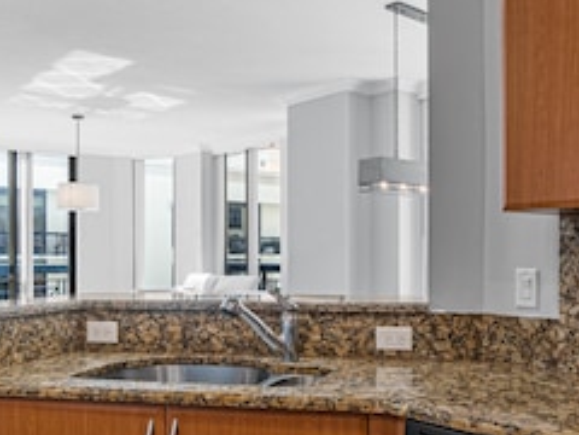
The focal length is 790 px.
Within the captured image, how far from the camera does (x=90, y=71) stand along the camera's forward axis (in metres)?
6.59

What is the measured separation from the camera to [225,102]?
7.77m

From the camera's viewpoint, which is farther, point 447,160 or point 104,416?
point 447,160

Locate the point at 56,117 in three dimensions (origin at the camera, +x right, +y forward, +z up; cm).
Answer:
(-238, 866, 103)

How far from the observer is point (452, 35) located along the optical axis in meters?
2.49

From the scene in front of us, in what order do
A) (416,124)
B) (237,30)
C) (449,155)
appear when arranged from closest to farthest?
(449,155) → (237,30) → (416,124)

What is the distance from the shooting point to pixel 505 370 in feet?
7.08

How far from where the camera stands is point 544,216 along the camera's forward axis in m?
2.22

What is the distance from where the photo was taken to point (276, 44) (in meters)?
5.75

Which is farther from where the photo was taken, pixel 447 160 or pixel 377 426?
pixel 447 160

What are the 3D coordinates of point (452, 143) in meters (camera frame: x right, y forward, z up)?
(0.52, 2.47, 0.23)

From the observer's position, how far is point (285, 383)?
7.70 feet

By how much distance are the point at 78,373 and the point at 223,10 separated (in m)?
3.17

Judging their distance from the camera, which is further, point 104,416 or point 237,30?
point 237,30

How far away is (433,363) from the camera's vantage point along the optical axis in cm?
232

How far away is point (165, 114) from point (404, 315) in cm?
629

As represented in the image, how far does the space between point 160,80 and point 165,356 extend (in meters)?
4.57

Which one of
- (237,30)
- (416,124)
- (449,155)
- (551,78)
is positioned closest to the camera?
(551,78)

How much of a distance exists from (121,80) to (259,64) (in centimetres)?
131

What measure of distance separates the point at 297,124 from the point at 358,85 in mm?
775

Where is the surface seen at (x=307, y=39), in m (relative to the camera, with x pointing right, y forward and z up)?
(0.15, 5.61, 1.23)

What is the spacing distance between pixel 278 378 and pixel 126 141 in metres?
8.16

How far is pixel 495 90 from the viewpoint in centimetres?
241
